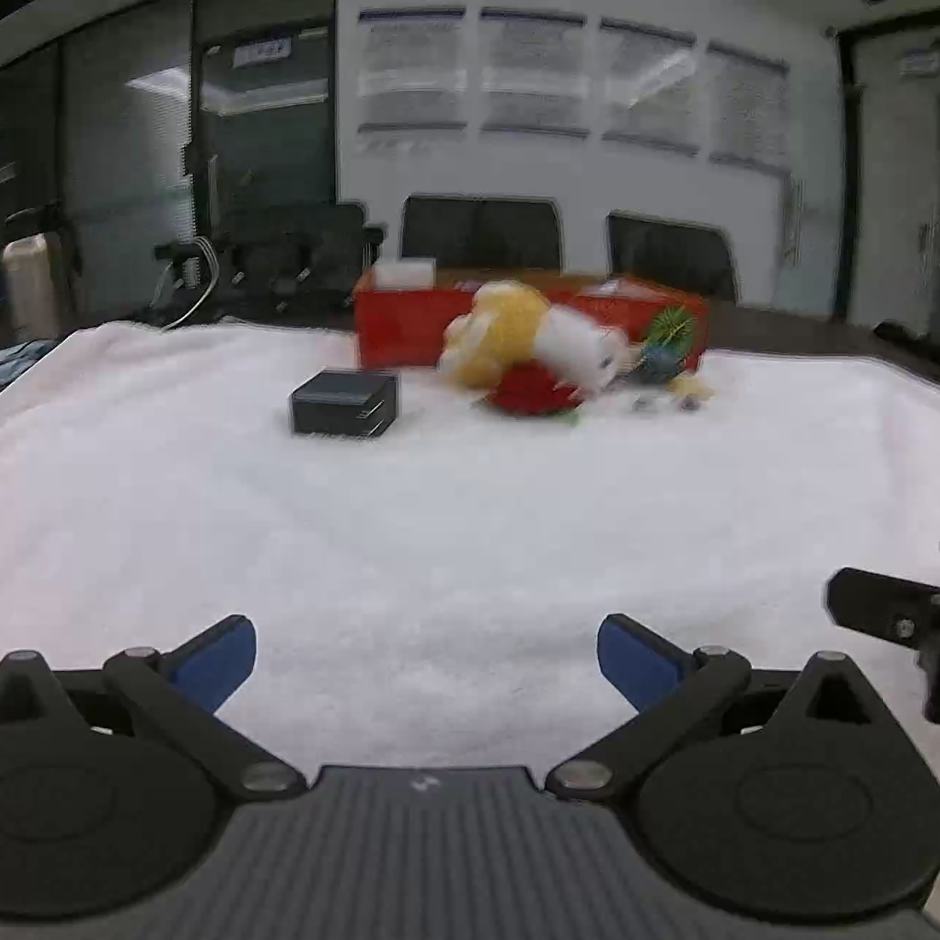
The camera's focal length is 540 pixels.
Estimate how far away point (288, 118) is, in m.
2.489
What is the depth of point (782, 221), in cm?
245.9
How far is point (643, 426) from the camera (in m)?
0.343
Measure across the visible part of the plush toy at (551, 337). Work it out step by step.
Real size: about 13.4 cm
Endpoints: (445, 333), (626, 340)
Apparent size = sqrt((626 - 445)^2 + (340 - 333)^2) = 181 px
